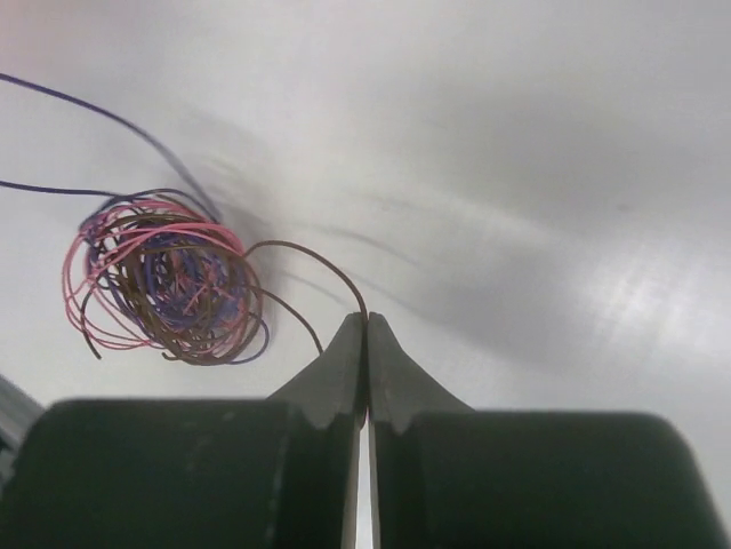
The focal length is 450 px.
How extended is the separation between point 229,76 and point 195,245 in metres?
0.10

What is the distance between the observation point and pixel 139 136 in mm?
266

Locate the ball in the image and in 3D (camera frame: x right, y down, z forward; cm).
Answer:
(166, 280), at (-10.0, 0.0, 22.0)

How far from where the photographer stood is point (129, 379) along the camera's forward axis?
28.6 cm

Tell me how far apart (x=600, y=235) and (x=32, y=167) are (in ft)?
1.16

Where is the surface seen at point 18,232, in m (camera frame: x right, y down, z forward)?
(-0.250, -0.034, 0.316)

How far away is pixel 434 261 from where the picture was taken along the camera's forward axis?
20.5cm

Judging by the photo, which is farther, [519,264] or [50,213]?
[50,213]

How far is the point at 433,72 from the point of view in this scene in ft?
0.65

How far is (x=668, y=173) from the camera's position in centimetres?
16.9

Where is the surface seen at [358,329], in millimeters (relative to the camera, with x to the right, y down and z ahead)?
(-3, 14, 131)

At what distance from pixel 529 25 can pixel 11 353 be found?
399 mm

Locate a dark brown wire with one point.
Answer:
[328, 263]

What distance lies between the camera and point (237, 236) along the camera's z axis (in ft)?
0.79

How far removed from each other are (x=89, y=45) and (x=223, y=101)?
11.3 cm

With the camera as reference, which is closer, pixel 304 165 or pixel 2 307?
pixel 304 165

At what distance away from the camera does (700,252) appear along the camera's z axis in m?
0.17

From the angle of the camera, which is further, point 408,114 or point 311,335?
point 311,335

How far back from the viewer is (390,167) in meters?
0.21
